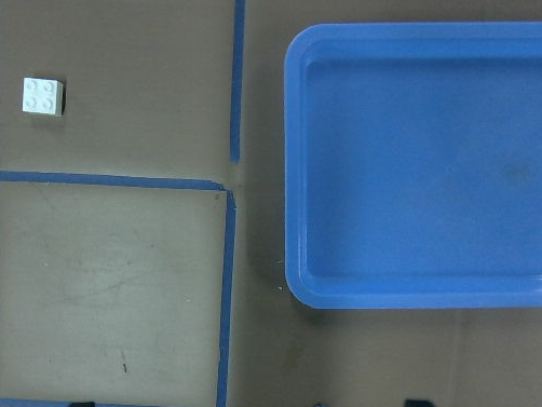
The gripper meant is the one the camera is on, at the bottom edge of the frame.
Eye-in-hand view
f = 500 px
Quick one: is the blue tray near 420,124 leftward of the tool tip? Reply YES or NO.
NO
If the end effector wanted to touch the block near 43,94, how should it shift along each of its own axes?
Move 17.0 centimeters to the left, 14.7 centimeters up and 31.9 centimeters forward.
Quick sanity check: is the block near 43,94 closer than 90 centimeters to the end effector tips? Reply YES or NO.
YES
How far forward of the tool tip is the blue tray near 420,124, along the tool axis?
About 32.1 centimeters along the axis.
